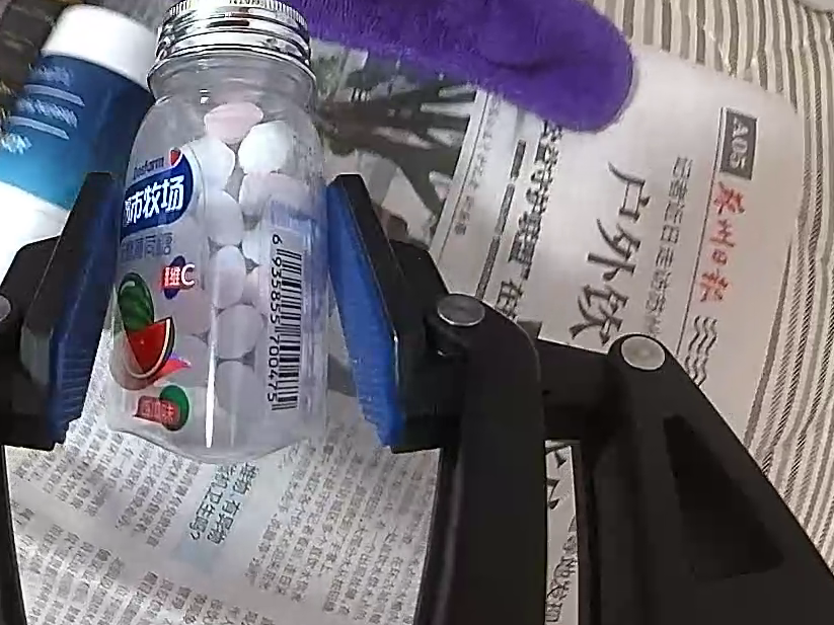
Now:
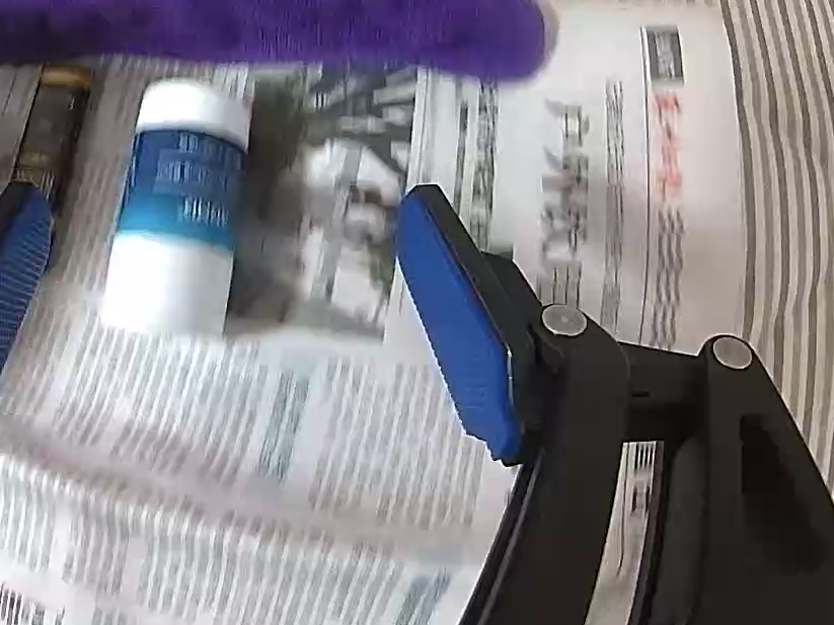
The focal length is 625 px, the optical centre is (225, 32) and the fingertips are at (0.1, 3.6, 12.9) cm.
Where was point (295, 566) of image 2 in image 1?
out of view
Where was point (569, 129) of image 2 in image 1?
[627, 202]
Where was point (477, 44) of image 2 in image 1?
[555, 76]
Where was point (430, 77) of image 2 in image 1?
[490, 102]
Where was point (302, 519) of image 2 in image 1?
[237, 594]
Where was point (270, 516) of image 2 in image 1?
[200, 585]
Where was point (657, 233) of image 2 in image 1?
[689, 338]
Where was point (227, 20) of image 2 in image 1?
out of view
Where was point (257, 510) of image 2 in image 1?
[186, 575]
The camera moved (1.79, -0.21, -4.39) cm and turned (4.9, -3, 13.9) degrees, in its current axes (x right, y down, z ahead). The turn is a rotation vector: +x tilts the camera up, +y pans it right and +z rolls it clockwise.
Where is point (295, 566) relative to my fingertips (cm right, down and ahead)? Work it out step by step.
In image 1: out of view, so can't triangulate
Depth: about 11.9 cm
Right of the camera: about 1.9 cm
Down from the camera: about 14.1 cm
Offset = (right, down, depth) - fingertips = (1.9, 14.1, 11.9) - (0.1, 3.6, 12.9) = (1.8, 10.5, -1.0) cm
Between the fingers? no
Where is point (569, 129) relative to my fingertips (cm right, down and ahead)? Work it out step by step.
In image 1: (627, 202)
Lens distortion: too large to triangulate
Depth: about 17.6 cm
Right of the camera: about 11.0 cm
Down from the camera: about 3.1 cm
Offset = (right, down, depth) - fingertips = (11.0, 3.1, 17.6) - (0.1, 3.6, 12.9) = (10.9, -0.5, 4.7) cm
Between the fingers? no
